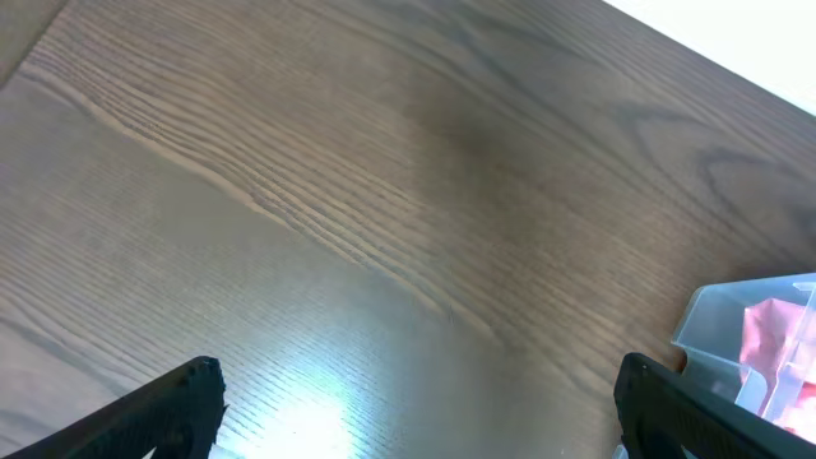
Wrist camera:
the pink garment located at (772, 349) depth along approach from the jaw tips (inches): 6.9
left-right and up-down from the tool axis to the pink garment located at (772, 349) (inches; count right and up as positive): (+11.1, -5.9)
